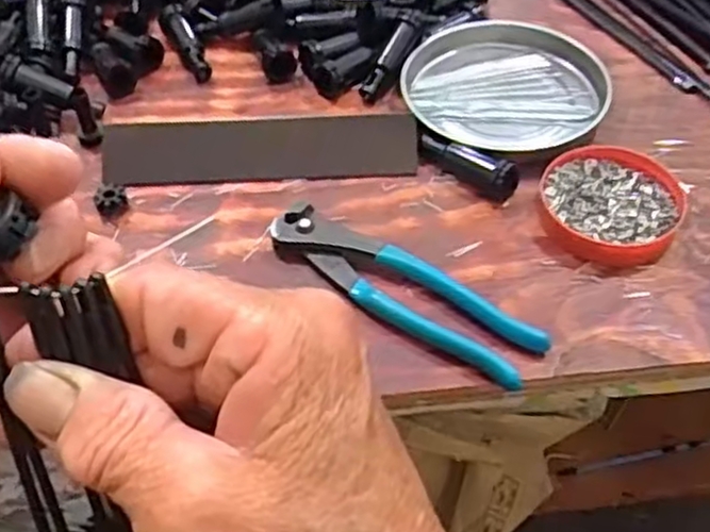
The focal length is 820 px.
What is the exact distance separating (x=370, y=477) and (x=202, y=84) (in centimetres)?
44.2

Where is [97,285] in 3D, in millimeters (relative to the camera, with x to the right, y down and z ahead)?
(-62, 5, 198)

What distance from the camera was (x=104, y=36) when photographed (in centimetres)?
58.8

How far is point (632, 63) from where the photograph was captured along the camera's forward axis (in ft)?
1.863

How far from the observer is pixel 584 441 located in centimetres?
114.5

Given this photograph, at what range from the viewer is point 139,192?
1.630 ft

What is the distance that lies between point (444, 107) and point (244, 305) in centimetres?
38.1

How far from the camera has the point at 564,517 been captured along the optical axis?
110.5 cm

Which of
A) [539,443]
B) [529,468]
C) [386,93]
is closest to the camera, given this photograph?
[386,93]

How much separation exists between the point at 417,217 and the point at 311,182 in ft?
0.233

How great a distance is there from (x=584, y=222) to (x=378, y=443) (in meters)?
0.311

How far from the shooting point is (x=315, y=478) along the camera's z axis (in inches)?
6.96

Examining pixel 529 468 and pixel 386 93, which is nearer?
pixel 386 93

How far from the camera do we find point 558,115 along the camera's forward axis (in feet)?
1.751

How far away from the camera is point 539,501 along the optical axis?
3.599 feet

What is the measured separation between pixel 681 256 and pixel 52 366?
1.209 ft

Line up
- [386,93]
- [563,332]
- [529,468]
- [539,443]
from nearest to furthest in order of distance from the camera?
[563,332] → [386,93] → [539,443] → [529,468]

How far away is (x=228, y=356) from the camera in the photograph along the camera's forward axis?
18.9 centimetres

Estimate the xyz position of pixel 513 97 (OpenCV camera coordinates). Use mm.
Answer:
(107, -114, 552)

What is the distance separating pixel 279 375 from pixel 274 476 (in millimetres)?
22

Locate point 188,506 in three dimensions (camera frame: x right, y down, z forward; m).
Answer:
(-0.034, 0.050, 0.169)

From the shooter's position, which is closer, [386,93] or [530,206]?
[530,206]

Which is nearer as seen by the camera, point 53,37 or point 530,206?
point 530,206
